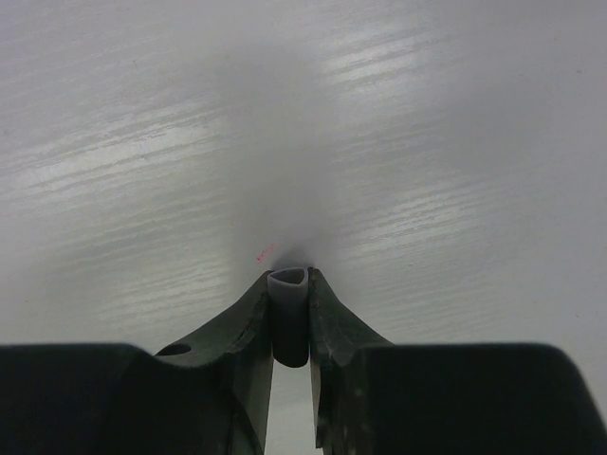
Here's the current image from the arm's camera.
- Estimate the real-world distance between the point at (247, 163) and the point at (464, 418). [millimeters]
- The Euclidean distance from the point at (247, 163) to the point at (464, 418) measures 117 mm.
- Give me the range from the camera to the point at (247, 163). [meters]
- Along the camera's viewing axis, the point at (247, 163) is 0.136 m out.
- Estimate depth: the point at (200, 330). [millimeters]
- The estimated depth of the point at (200, 330) from the camera is 88 mm.
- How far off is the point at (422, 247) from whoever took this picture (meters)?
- The point at (422, 247) has a depth from the camera of 0.151 m.
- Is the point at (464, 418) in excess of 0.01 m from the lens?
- yes
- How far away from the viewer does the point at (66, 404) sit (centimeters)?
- The distance between the lens and the point at (66, 404) is 3.2 cm.
